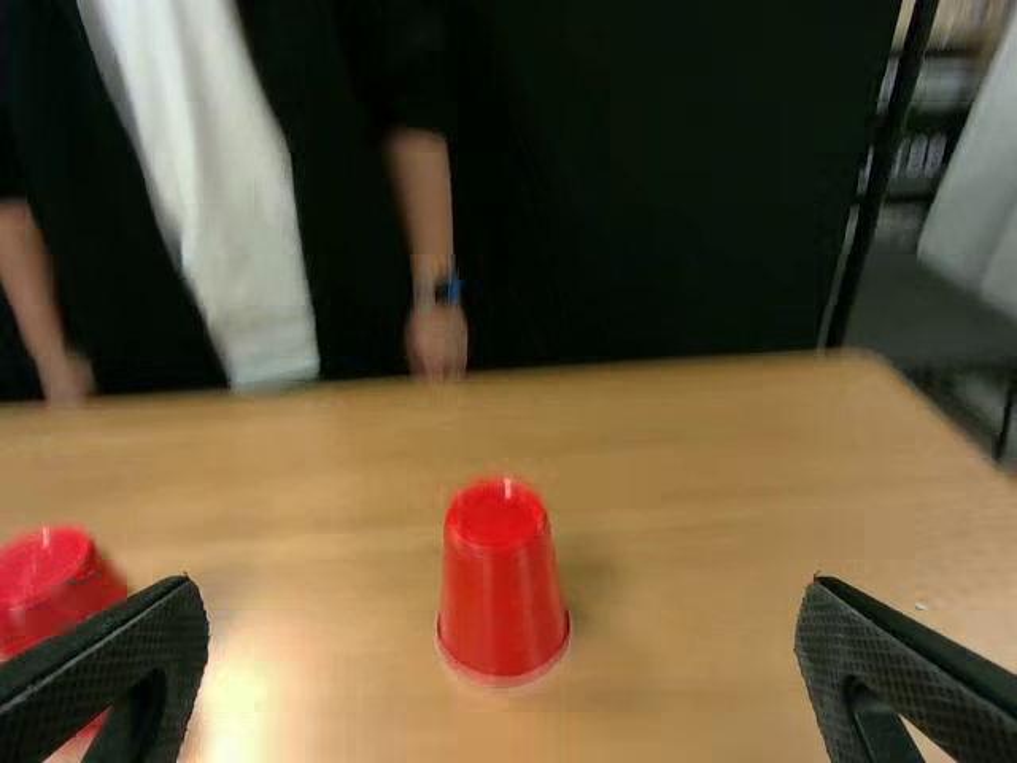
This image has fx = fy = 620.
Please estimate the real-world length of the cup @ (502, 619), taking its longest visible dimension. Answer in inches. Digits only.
5.4
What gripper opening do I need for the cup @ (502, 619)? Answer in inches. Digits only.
2.9
